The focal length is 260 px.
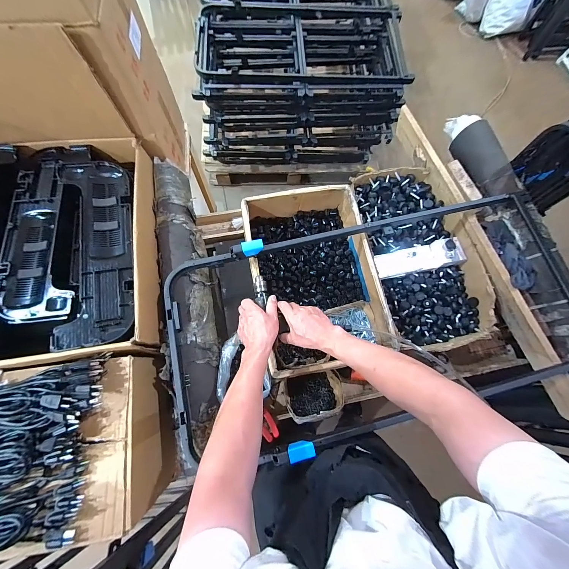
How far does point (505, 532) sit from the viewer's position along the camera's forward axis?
229mm

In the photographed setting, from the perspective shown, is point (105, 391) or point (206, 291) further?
point (206, 291)

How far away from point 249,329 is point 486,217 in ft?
2.824

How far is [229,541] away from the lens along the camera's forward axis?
302 millimetres

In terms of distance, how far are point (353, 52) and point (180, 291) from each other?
1891mm

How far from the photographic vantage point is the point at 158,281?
0.707 m

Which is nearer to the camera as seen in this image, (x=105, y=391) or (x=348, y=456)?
(x=348, y=456)

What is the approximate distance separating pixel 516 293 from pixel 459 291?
0.460 feet

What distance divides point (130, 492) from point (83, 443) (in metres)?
0.146

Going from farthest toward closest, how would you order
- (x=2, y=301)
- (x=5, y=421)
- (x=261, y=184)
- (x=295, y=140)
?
(x=261, y=184), (x=295, y=140), (x=2, y=301), (x=5, y=421)

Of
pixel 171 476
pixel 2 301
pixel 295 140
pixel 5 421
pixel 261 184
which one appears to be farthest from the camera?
pixel 261 184

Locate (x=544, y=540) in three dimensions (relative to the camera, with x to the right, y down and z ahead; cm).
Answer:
(21.2, 20.9, 21.0)

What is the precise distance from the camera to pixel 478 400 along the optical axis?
36.7cm

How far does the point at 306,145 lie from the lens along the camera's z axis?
1.519m

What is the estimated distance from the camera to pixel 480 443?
314 millimetres

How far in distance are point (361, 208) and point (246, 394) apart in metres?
0.696

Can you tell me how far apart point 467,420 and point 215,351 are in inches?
21.18

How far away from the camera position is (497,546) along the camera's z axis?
0.223 meters

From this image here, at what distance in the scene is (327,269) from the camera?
84.5 centimetres

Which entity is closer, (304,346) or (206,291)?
(304,346)

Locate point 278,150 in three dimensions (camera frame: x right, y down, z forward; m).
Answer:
(-0.035, -0.854, 1.645)

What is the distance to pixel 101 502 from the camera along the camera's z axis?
0.510 metres

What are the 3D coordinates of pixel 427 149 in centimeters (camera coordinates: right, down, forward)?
(48.4, -45.6, 87.1)
